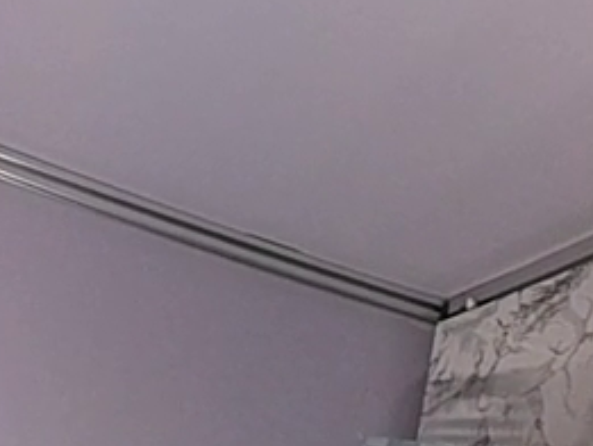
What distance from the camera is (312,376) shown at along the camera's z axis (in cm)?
95.2

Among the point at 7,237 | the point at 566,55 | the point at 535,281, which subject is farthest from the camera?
the point at 7,237

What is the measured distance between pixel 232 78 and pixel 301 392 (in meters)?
0.45

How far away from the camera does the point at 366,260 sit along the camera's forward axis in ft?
3.07

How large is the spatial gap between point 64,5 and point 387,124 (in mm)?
279

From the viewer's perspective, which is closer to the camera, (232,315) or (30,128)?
(30,128)

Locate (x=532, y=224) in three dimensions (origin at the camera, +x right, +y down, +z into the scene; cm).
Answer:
(23.1, 0.3, 74.6)

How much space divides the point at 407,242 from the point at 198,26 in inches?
15.21

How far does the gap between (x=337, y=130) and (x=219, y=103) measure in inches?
4.16

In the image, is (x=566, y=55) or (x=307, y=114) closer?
(x=566, y=55)

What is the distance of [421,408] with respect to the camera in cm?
98.3

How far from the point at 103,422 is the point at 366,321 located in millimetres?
353

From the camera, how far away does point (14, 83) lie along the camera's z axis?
728 millimetres

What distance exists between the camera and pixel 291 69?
599 millimetres

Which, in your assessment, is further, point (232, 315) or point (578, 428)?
point (232, 315)

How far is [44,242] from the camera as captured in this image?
89.6 centimetres

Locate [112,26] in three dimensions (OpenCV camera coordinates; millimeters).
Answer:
(-148, -154, 599)

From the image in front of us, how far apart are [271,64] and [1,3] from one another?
236 mm

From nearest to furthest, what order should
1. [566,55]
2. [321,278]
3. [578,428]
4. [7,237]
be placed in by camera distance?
1. [566,55]
2. [578,428]
3. [7,237]
4. [321,278]

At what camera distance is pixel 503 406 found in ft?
2.48

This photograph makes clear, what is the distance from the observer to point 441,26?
0.50 meters

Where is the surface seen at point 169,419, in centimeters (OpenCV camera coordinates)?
(-14.8, 22.7, 88.3)

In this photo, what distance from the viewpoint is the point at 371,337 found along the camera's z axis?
99.1 cm
